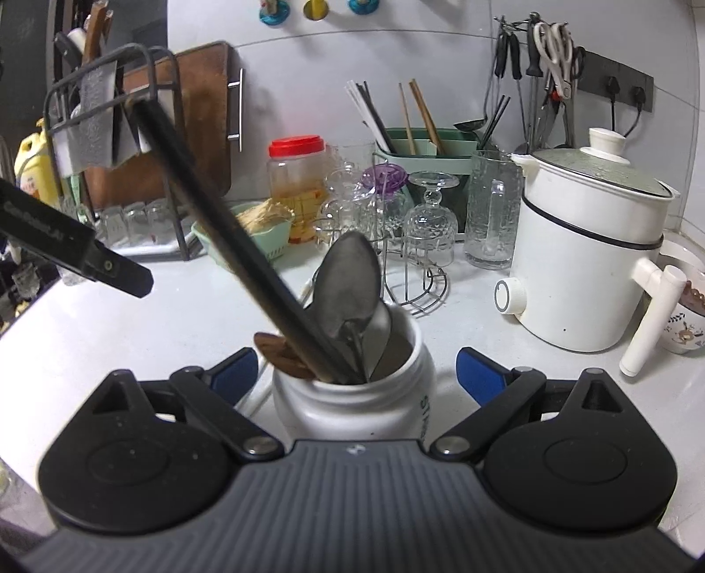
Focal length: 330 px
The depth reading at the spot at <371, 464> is 5.1 cm.
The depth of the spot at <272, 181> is 49.8 cm.
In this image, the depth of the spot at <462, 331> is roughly 32.7 cm.
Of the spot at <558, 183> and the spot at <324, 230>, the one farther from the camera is the spot at <324, 230>.
